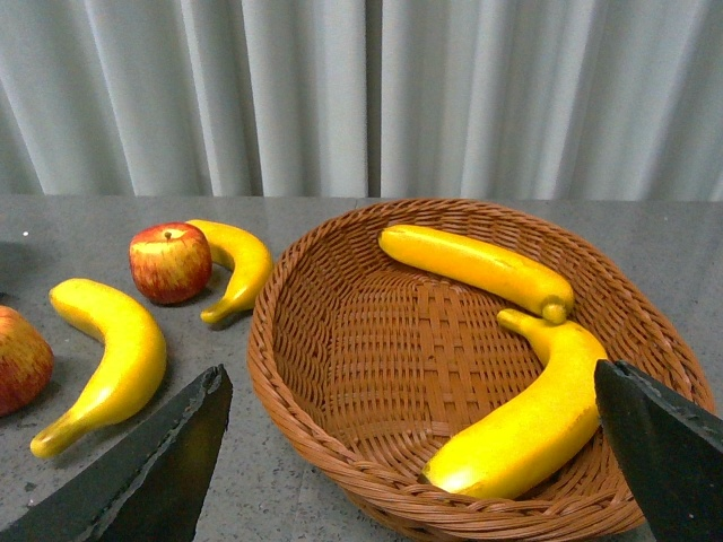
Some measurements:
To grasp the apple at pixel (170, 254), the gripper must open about 6.7 cm.
